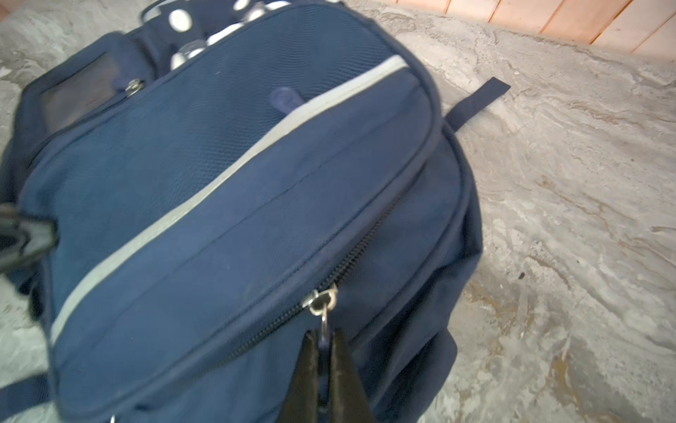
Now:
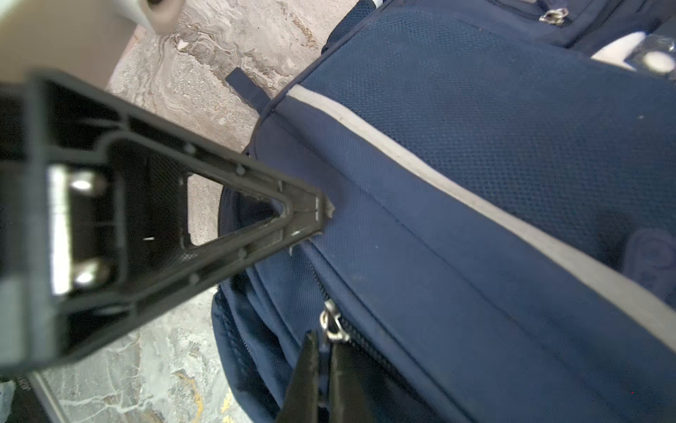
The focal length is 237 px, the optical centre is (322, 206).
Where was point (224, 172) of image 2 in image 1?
moved
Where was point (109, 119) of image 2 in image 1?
moved
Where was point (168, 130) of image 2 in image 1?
moved
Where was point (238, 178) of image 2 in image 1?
moved
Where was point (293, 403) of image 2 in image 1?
on the gripper
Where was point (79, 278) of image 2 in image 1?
out of view
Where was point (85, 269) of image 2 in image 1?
out of view
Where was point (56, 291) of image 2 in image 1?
out of view
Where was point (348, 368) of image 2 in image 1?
on the gripper
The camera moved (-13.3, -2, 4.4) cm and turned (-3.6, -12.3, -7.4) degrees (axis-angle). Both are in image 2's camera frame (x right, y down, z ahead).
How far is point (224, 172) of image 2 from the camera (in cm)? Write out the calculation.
Same point in image 1: it moved, so can't triangulate
Depth by eye ~ 7.7 cm
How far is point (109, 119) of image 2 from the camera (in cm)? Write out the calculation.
Same point in image 1: it moved, so can't triangulate
Depth by eye ~ 6.2 cm
